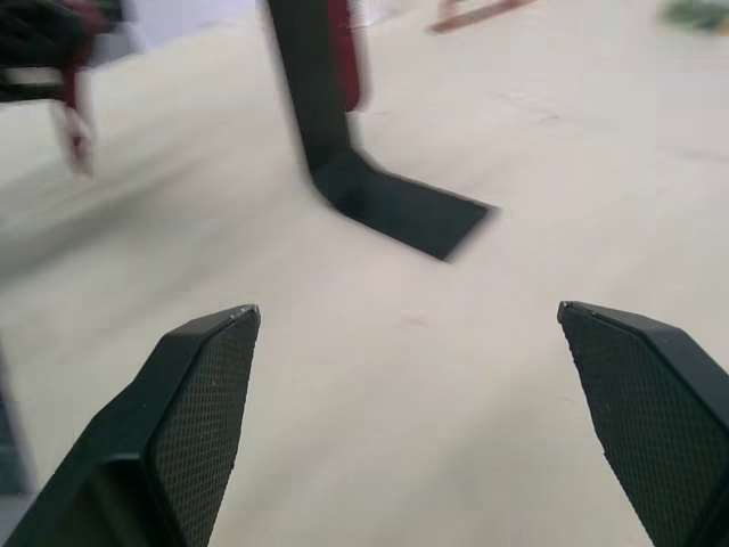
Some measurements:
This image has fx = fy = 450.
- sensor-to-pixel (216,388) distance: 7.5 cm
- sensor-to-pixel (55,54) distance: 18.4 cm
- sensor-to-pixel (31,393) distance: 22.9 cm
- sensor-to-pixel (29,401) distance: 22.6 cm
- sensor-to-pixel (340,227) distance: 28.4 cm
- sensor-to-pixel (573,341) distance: 9.8 cm
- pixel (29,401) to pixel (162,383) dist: 22.1 cm
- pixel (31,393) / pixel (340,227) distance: 19.0 cm
